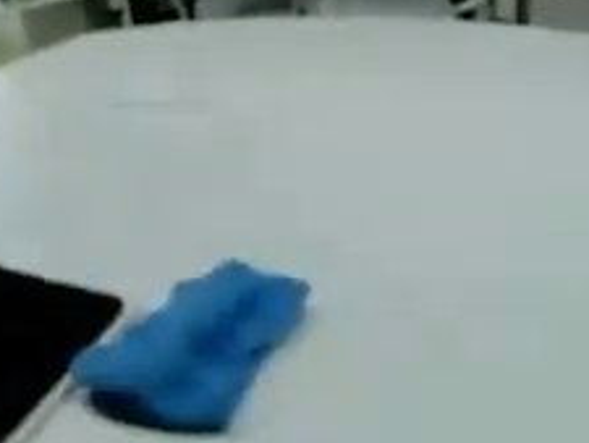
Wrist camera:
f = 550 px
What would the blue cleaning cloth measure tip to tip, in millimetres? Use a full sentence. In the real world, the longest dimension of the blue cleaning cloth is about 119 mm.
